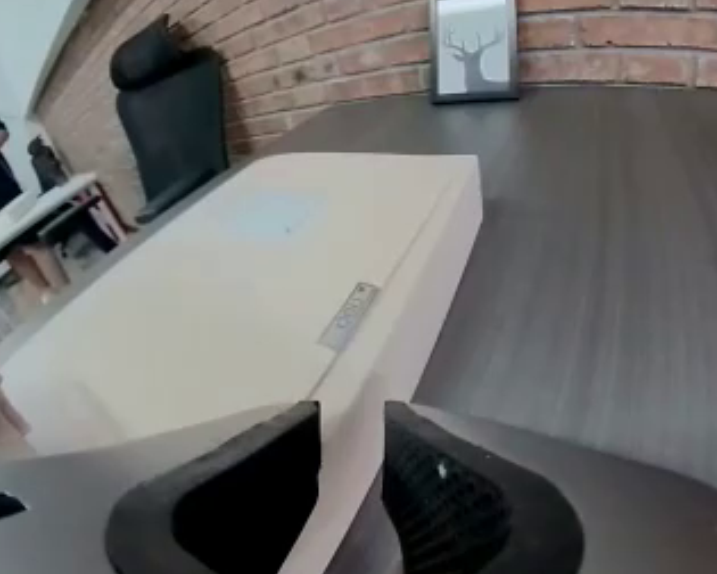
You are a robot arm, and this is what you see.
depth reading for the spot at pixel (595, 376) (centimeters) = 15.9
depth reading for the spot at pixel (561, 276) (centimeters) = 21.2
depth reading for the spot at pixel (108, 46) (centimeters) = 108.0
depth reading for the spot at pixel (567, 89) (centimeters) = 45.4
